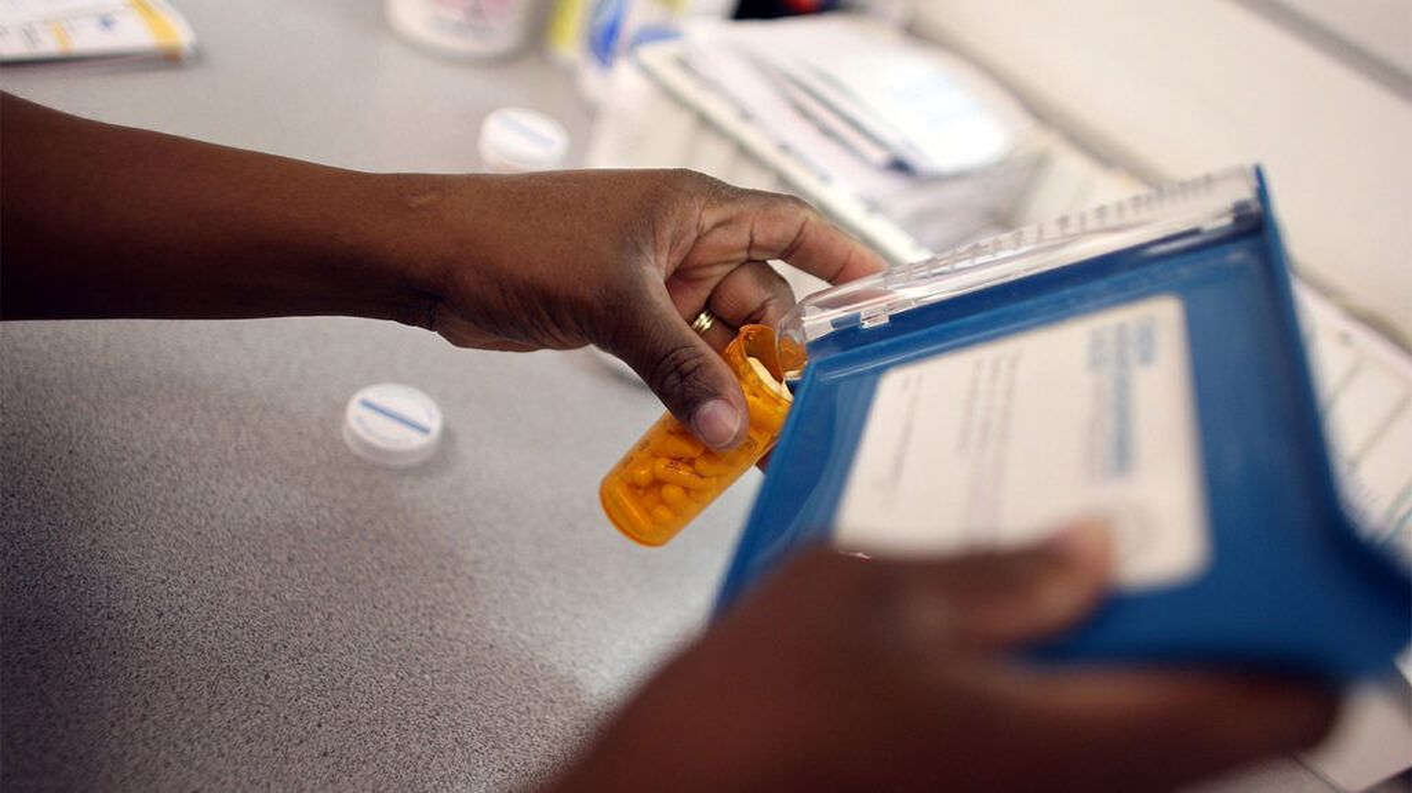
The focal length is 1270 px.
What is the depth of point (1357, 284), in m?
0.566
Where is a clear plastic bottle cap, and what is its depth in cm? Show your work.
Pixel: (393, 425)
Endpoints: (344, 417), (439, 433)
Span in the image = sqrt((439 - 344)**2 + (433 - 417)**2) = 96 px
Real span ~ 3.6 cm
Depth = focal length * real span / span in the image = 1270 * 3.6 / 96 = 47.6 cm
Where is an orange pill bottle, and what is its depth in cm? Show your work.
Pixel: (684, 458)
Endpoints: (622, 531), (779, 362)
Span in the image = sqrt((779 - 622)**2 + (531 - 362)**2) = 231 px
Real span ~ 7.4 cm
Depth = focal length * real span / span in the image = 1270 * 7.4 / 231 = 40.7 cm
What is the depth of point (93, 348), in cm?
46.9
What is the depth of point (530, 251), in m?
0.408
